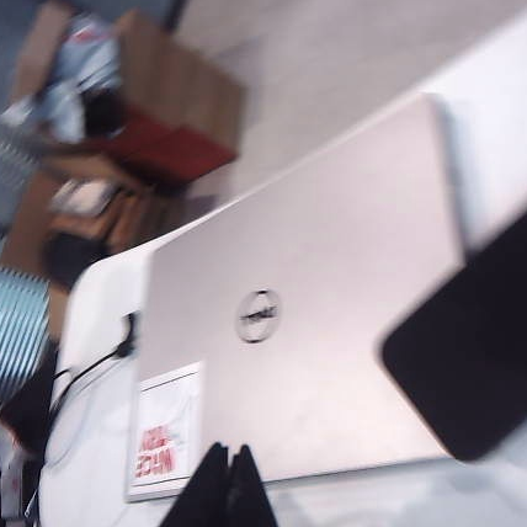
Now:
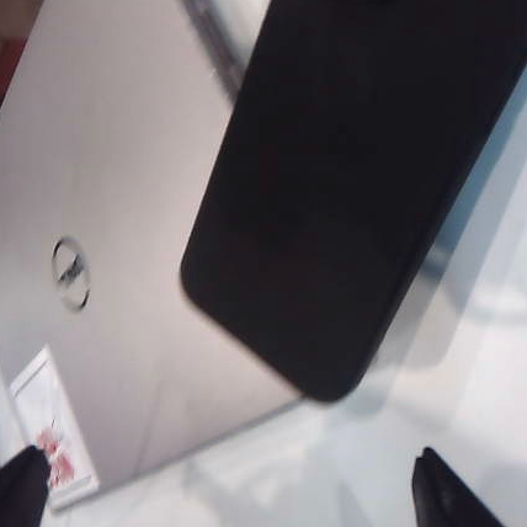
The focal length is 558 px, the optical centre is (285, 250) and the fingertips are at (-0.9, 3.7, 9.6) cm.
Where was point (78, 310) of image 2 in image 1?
[250, 343]
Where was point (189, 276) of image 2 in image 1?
[389, 345]
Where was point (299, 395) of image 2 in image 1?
[442, 450]
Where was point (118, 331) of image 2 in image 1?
[283, 369]
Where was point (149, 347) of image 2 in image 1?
[307, 388]
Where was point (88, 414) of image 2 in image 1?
[215, 424]
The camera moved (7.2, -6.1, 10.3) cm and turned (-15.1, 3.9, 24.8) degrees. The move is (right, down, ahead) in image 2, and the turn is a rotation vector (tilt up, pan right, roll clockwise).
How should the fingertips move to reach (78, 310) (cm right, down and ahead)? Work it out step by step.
In image 1: (250, 343)
Lens distortion: small
With the camera's turn undone = (250, 343) rotated by (15.1, -3.9, -24.8) degrees = (224, 214)
Shift in x = 224 - 78 = 146 px
Pixels from centre = 224 - 285 = -61 px
Depth = (focal length · move right - pixels from centre · move ahead) / shift = (558 · 7.2 - (-61) · 10.3) / 146 = (4017.6 - (-628.3)) / 146 = 4645.9 / 146 = 31.8 cm
Right of the camera = (x - centre x) · depth / focal length = (78 - 285) · 31.8 / 558 = -11.8 cm
Down from the camera = (y - centre y) · depth / focal length = (310 - 250) · 31.8 / 558 = 3.4 cm
From the fingertips = (right, down, depth) - fingertips = (-11.8, 3.4, 31.8) - (-0.9, 3.7, 9.6) = (-10.9, -0.3, 22.2) cm
Between the fingers? no
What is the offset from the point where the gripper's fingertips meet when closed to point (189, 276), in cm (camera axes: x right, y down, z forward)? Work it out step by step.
In image 1: (389, 345)
Lens distortion: small
With the camera's turn undone = (389, 345) rotated by (15.1, -3.9, -24.8) degrees = (350, 157)
Shift in x = 350 - 189 = 161 px
Pixels from centre = 350 - 285 = 65 px
Depth = (focal length · move right - pixels from centre · move ahead) / shift = (558 · 7.2 - 65 · 10.3) / 161 = (4017.6 - 669.5) / 161 = 3348.1 / 161 = 20.8 cm
Right of the camera = (x - centre x) · depth / focal length = (189 - 285) · 20.8 / 558 = -3.6 cm
Down from the camera = (y - centre y) · depth / focal length = (276 - 250) · 20.8 / 558 = 1.0 cm
From the fingertips = (right, down, depth) - fingertips = (-3.6, 1.0, 20.8) - (-0.9, 3.7, 9.6) = (-2.7, -2.7, 11.2) cm
Between the fingers? no
